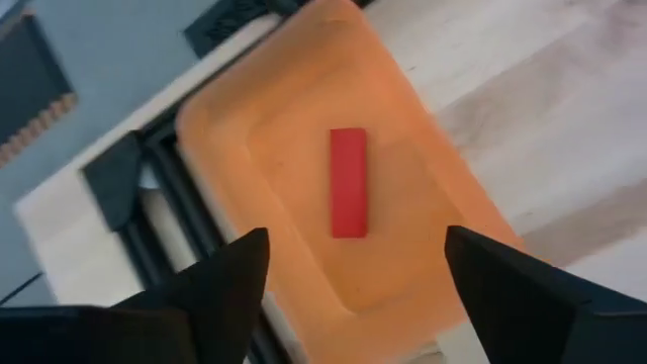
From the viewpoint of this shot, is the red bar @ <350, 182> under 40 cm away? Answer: yes
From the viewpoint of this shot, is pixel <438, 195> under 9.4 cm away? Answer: no
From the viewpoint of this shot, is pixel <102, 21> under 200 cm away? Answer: yes
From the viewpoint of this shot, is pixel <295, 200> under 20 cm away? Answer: no
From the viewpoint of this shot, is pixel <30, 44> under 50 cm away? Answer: no
